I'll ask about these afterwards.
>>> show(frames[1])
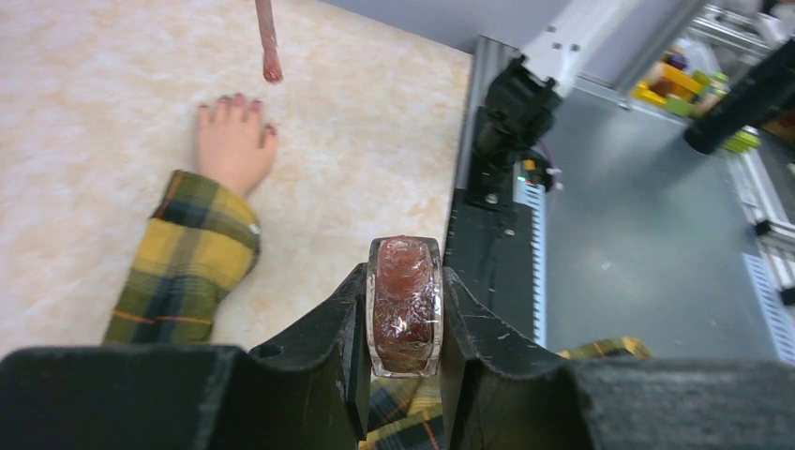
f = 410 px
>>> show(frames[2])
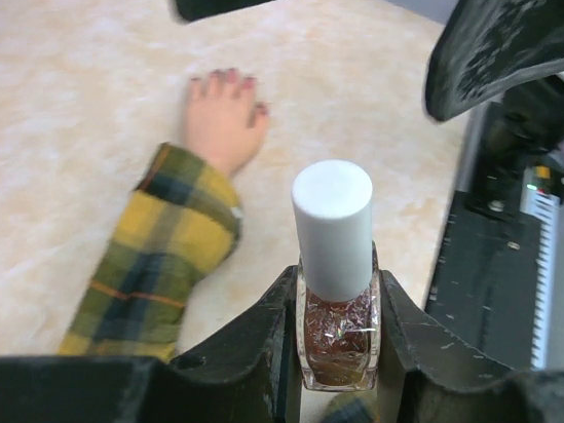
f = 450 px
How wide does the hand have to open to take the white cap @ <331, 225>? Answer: about 0.015 m
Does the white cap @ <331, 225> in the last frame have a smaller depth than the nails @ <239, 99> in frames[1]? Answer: yep
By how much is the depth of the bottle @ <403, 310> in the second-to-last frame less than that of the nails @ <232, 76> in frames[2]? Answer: 0.415 m
